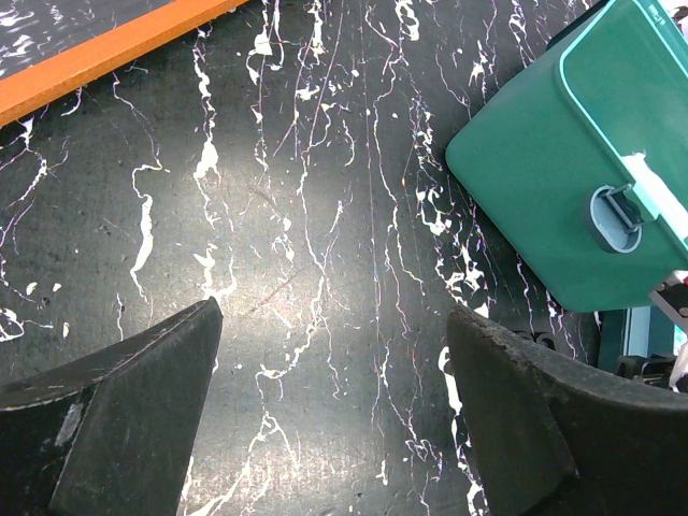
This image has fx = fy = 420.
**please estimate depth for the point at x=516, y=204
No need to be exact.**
34 centimeters

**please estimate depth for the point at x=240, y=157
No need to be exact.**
29 centimeters

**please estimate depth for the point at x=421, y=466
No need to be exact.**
30 centimeters

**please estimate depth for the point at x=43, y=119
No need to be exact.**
25 centimeters

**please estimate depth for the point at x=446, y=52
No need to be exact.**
41 centimeters

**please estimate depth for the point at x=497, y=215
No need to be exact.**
37 centimeters

